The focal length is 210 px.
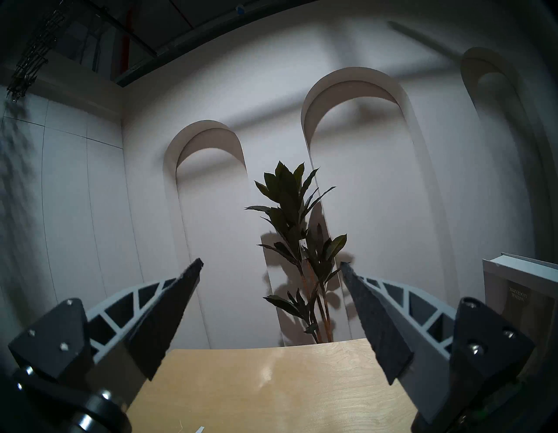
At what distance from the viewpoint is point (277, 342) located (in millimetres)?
1707

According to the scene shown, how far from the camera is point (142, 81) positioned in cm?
195.3

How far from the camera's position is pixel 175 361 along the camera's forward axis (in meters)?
0.683

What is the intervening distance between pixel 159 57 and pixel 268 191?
1956mm

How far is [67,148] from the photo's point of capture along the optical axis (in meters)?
1.347

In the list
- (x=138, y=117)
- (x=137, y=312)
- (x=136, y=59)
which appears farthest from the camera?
(x=136, y=59)

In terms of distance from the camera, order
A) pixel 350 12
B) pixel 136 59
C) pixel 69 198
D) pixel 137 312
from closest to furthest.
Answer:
pixel 137 312 < pixel 69 198 < pixel 350 12 < pixel 136 59

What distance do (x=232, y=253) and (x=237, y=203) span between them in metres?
0.436

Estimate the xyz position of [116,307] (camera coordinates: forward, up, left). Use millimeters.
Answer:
(74, -36, 62)

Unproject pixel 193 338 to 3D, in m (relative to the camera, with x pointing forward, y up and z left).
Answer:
(1.745, -1.078, 0.705)

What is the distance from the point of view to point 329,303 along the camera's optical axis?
1456mm

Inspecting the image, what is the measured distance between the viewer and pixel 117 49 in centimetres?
251.5

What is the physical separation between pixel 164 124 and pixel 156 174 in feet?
1.535

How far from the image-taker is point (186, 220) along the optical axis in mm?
1977

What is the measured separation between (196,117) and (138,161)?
2.348ft

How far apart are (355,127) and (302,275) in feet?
3.969

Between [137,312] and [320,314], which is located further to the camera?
[320,314]

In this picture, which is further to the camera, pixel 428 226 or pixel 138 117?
pixel 138 117

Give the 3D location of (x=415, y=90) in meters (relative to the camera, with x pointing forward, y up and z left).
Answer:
(1.324, 0.890, -1.017)

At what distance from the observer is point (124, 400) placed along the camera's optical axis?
0.059 metres

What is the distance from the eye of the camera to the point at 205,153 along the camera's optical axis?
1.942 meters

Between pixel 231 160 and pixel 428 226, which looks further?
pixel 231 160

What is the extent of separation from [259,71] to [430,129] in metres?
1.365
